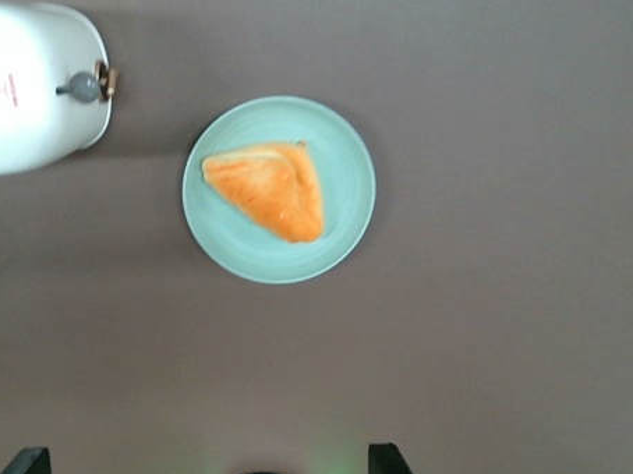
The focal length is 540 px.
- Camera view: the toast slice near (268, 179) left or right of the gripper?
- right
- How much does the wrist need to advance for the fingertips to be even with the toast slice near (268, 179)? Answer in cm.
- 38.7 centimeters
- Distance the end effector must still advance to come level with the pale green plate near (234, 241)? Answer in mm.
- 444 millimeters
